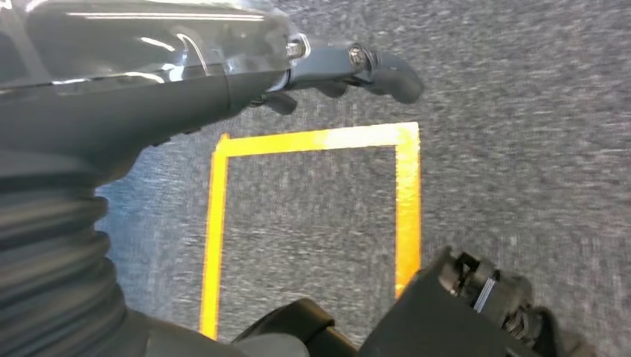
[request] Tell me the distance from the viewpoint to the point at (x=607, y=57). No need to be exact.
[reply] About 51cm
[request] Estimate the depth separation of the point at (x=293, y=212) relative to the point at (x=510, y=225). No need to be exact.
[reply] About 11cm
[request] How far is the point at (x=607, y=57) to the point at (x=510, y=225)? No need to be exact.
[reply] About 31cm
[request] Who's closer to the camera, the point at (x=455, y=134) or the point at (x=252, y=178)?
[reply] The point at (x=455, y=134)
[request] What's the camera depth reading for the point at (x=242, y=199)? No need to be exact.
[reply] About 66cm
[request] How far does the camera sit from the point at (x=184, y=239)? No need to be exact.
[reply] About 68cm
